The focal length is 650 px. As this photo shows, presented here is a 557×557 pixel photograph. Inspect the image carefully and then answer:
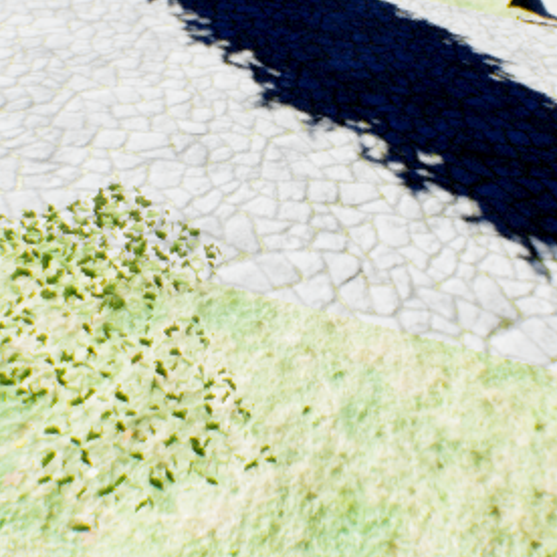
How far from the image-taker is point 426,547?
449cm

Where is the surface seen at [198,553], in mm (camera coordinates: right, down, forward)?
(-469, 1571, 4236)

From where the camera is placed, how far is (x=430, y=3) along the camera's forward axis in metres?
13.0

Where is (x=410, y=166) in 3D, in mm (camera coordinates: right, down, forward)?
(1645, -1429, 7876)

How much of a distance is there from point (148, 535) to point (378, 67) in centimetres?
792

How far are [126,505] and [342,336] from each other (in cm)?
217

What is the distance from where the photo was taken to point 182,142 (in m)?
7.45

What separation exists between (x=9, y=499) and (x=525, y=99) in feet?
29.6

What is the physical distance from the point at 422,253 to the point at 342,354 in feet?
5.65

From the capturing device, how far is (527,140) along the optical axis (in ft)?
29.3

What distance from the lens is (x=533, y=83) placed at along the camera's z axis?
10522mm

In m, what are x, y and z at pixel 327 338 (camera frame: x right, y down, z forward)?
(0.42, 0.45, 5.62)

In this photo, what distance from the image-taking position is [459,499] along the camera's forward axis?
477 centimetres

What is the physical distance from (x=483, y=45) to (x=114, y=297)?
9.18m

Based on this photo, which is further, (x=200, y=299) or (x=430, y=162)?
(x=430, y=162)

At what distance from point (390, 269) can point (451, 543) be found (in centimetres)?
256

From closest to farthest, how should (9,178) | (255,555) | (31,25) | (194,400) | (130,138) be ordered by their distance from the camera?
(255,555) < (194,400) < (9,178) < (130,138) < (31,25)

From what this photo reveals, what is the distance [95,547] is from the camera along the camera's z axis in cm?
416

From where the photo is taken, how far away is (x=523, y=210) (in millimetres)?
7548

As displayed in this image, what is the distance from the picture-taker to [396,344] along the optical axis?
5700mm

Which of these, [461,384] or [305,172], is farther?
[305,172]

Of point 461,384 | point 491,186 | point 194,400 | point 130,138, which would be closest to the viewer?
point 194,400

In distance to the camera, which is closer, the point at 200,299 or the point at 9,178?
the point at 200,299
